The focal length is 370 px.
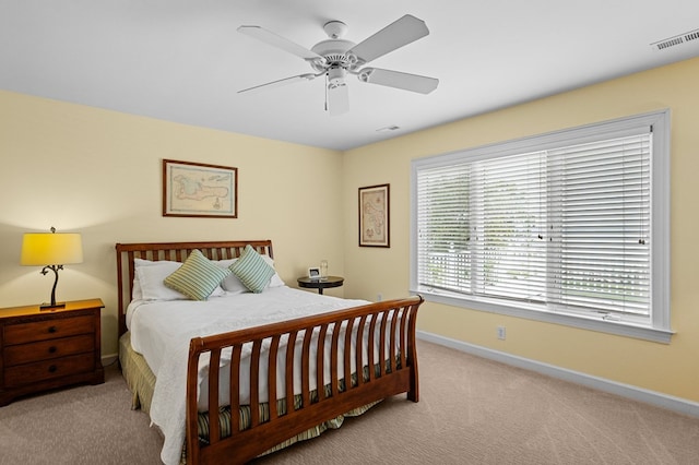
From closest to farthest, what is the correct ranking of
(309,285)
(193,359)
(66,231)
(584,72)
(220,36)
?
(193,359)
(220,36)
(584,72)
(66,231)
(309,285)

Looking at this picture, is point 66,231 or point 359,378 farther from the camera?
point 66,231

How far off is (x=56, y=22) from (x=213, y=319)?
203cm

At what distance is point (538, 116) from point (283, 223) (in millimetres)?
3191

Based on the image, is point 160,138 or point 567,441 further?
point 160,138

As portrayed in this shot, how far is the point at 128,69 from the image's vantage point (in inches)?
108

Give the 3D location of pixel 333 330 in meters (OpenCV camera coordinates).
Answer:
(-0.10, 0.63, 2.41)

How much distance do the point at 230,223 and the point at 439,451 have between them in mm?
3337

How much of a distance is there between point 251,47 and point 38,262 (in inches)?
92.8

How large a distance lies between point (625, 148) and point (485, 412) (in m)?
2.29

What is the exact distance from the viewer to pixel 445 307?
4.24 metres

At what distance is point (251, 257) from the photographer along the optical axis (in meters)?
4.07

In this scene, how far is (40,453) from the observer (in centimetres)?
221

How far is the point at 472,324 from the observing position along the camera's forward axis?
3967 millimetres

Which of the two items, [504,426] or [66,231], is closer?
[504,426]

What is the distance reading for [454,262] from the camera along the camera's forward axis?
418cm

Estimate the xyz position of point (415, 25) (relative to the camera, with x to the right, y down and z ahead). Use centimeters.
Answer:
(31, -96, 173)

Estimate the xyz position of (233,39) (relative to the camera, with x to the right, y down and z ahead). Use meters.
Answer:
(-0.73, -1.20, 2.33)

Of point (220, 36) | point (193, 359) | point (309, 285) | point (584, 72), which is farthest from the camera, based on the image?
point (309, 285)

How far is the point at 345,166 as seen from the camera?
555 cm

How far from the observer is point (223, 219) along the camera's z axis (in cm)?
445

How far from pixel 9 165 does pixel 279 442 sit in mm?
3271

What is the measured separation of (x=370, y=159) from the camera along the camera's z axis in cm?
512
